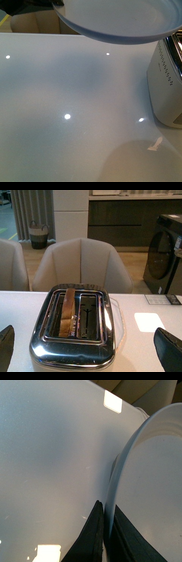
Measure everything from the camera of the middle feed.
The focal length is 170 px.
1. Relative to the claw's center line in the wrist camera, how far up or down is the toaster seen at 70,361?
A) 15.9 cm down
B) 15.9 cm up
A
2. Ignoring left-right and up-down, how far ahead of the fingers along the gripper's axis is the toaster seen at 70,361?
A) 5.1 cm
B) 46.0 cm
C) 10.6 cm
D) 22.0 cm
C
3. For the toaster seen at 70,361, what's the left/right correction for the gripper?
0.8 cm to the left
